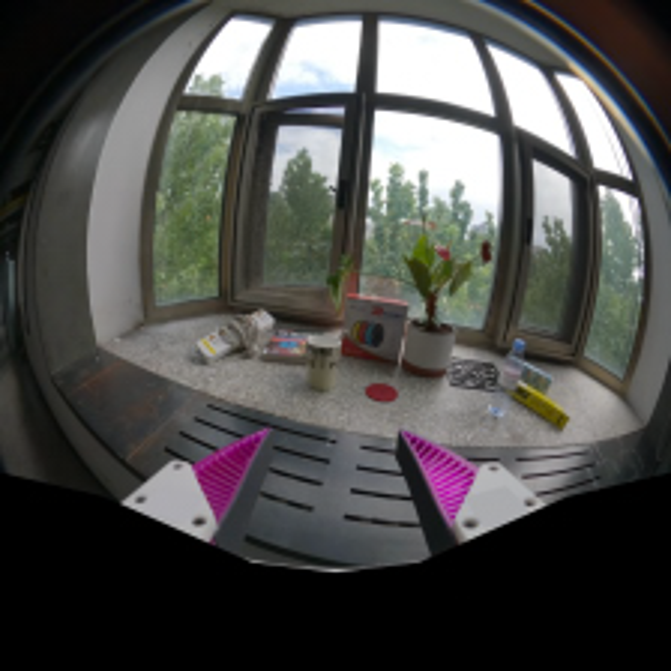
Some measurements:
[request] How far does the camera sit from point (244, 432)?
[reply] Around 50 centimetres.
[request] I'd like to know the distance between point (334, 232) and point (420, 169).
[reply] Around 51 centimetres, point to point.
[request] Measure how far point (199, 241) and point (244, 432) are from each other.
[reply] That's roughly 102 centimetres.
